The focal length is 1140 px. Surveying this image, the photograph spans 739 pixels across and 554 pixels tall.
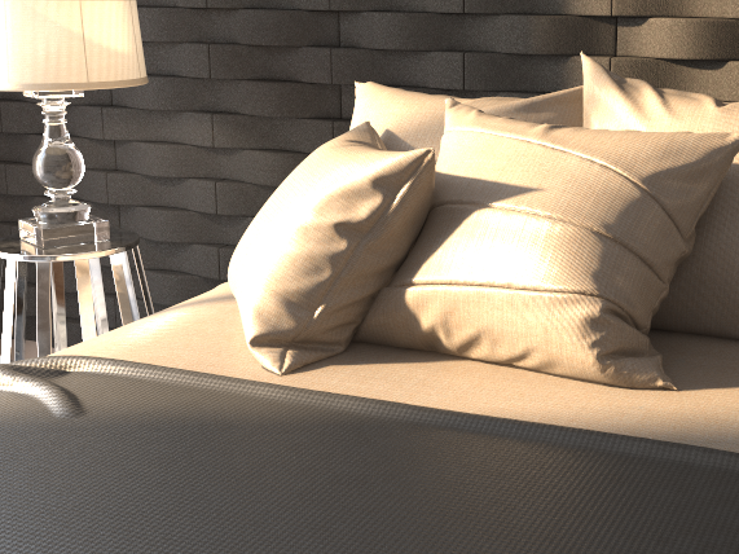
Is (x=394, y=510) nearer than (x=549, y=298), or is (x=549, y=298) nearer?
(x=394, y=510)

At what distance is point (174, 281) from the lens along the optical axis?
359cm

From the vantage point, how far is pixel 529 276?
1.87m

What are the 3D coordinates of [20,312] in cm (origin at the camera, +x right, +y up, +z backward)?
(-94, -9, -328)

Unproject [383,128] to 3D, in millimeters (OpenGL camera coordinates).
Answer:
(32, 318, -2450)

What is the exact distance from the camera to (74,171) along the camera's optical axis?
3.04 m

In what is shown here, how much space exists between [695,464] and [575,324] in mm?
393

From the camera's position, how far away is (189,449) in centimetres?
162

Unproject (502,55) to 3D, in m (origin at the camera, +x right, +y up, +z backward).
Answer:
(0.34, 0.58, -2.93)

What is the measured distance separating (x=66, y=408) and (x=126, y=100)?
1944 millimetres

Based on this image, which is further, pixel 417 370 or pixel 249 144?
pixel 249 144

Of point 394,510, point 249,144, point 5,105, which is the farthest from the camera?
point 5,105

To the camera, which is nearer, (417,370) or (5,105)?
(417,370)

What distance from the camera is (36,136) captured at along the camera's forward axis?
3.73 metres

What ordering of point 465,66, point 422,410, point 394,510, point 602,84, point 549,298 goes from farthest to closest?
point 465,66 > point 602,84 > point 549,298 > point 422,410 > point 394,510

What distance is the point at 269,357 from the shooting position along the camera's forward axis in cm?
198

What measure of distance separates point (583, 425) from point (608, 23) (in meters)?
1.43

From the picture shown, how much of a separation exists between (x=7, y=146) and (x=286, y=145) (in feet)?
3.45

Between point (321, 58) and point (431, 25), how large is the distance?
1.13 ft

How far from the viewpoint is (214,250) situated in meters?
3.49

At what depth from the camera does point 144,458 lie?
1.60 m

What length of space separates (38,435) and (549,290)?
0.79 metres

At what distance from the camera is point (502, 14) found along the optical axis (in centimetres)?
290
